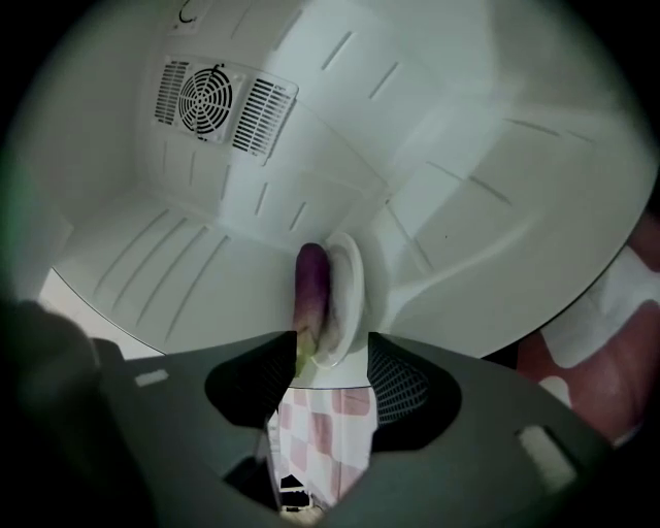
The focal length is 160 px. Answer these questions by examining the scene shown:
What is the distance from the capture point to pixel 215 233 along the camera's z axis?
21.9cm

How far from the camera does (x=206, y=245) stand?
20.1 cm

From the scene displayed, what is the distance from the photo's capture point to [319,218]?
0.240 metres

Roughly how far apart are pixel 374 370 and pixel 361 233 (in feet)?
0.523

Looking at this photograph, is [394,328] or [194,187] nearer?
[394,328]

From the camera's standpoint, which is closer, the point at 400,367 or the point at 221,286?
the point at 400,367

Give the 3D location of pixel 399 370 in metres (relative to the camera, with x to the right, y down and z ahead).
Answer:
(0.033, 0.053, 0.062)

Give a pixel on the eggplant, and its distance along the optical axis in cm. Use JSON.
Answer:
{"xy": [311, 284], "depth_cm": 19.3}

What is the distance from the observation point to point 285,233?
259 millimetres

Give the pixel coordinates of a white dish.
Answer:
[352, 294]

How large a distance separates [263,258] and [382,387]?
0.788 ft

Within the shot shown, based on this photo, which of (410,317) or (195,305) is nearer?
(410,317)

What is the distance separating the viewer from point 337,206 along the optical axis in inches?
8.91

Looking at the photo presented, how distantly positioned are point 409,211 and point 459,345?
12.2 cm

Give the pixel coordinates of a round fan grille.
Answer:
(212, 98)

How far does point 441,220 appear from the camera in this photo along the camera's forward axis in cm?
10.8

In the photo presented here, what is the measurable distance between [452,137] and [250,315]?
31.5cm

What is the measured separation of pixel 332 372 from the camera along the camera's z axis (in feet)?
0.524

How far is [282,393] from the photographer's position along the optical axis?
0.248ft

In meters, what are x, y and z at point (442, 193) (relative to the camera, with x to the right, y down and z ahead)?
(0.097, -0.058, 0.111)
